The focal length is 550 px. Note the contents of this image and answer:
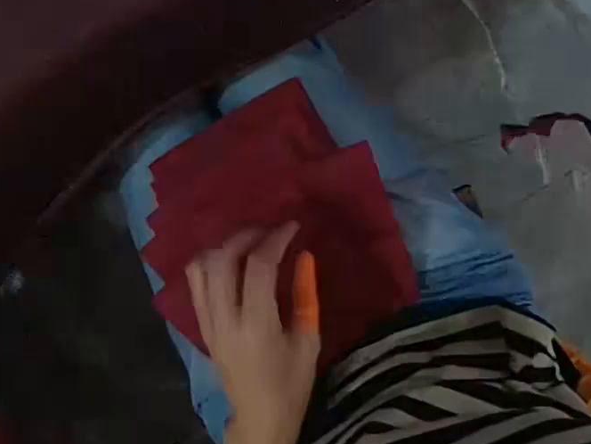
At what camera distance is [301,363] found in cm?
34.2

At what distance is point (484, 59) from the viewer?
0.970m

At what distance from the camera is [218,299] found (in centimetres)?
33.5

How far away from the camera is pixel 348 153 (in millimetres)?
409

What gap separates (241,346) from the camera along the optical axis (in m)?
0.326

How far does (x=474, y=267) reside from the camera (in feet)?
1.459

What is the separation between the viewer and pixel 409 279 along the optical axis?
429 millimetres
